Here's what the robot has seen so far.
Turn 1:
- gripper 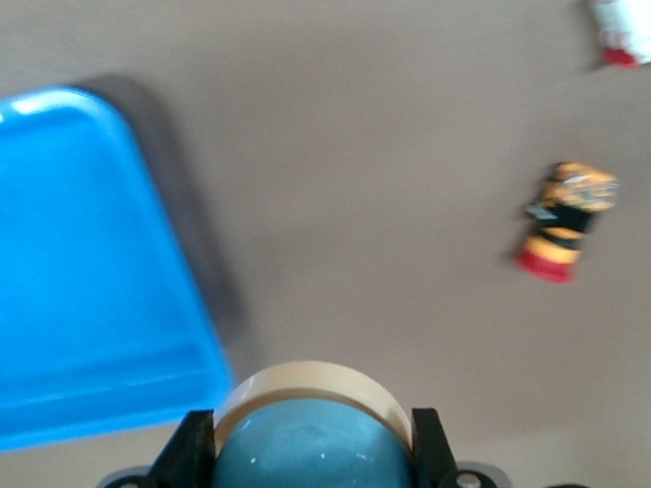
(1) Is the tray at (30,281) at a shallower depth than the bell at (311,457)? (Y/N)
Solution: N
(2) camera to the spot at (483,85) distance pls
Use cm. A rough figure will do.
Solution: About 33cm
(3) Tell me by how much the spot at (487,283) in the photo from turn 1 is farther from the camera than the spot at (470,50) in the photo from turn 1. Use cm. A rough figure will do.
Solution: About 7cm
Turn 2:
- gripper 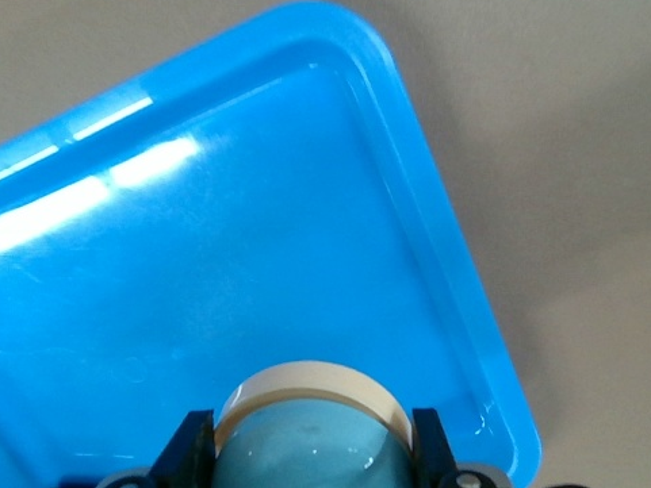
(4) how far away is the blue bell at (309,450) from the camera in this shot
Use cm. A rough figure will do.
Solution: About 13cm
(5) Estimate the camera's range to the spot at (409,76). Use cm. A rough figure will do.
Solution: About 23cm
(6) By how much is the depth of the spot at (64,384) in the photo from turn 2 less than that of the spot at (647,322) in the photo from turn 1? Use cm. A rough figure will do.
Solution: 8cm
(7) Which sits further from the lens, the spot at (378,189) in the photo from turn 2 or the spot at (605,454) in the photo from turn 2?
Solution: The spot at (605,454) in the photo from turn 2
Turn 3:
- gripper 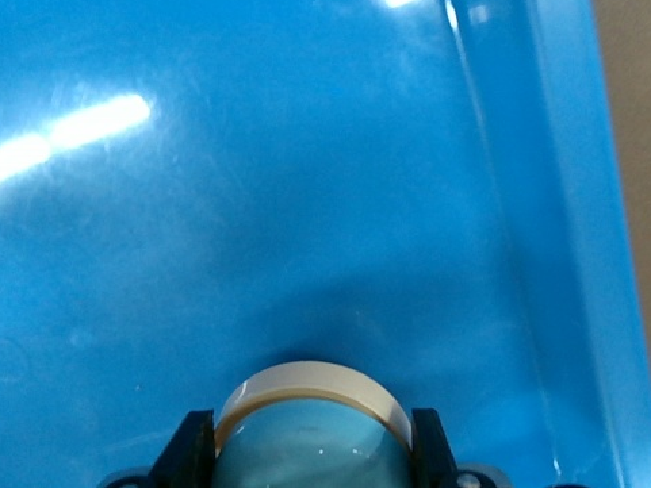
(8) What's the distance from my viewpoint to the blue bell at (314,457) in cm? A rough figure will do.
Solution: About 13cm
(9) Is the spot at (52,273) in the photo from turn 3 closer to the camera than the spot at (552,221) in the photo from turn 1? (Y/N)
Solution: Y
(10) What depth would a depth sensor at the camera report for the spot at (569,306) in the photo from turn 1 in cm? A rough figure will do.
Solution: About 39cm
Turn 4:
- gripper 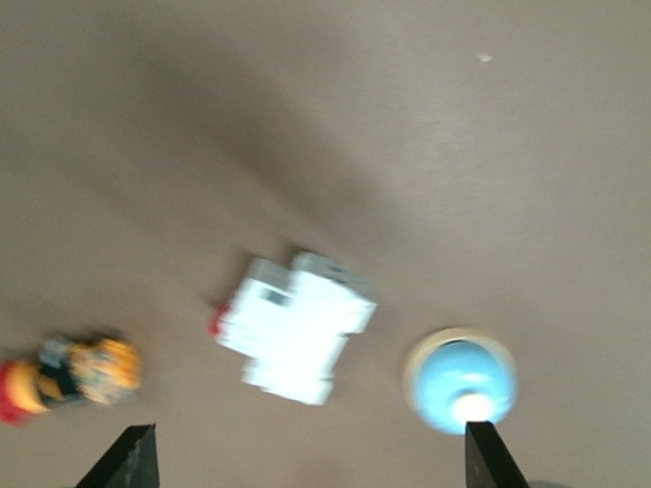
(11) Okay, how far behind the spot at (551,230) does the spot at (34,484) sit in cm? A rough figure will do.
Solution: About 6cm
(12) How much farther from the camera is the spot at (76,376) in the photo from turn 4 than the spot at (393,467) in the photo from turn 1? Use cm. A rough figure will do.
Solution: 17cm
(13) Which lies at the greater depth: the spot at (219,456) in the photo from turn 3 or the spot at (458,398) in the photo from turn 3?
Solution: The spot at (458,398) in the photo from turn 3
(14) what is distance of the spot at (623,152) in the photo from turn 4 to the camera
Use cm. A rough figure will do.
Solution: About 29cm
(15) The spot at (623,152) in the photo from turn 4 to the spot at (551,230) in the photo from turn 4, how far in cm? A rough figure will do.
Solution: About 6cm
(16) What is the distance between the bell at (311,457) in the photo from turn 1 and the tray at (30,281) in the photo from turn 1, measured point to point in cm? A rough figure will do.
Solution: About 36cm
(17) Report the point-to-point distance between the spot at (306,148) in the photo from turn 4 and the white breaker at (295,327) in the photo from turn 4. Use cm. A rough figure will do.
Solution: About 10cm
